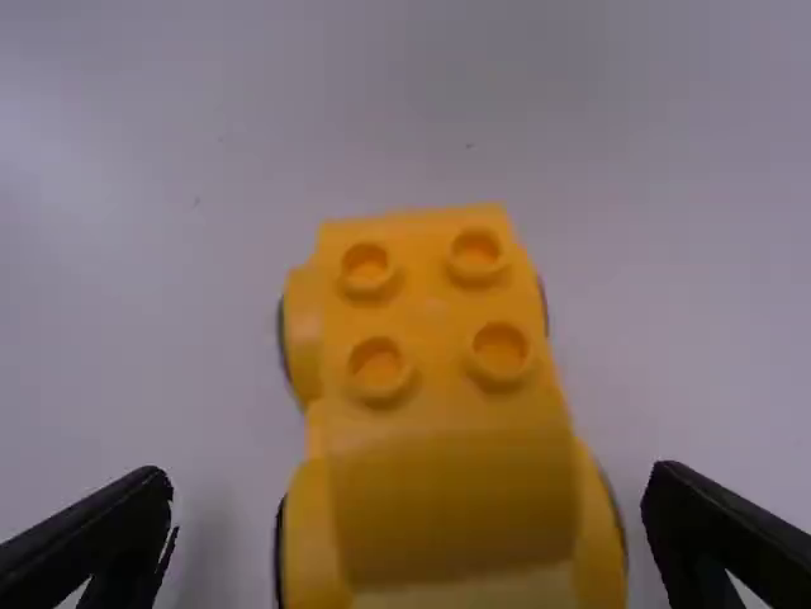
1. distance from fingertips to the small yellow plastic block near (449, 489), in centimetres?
2.1
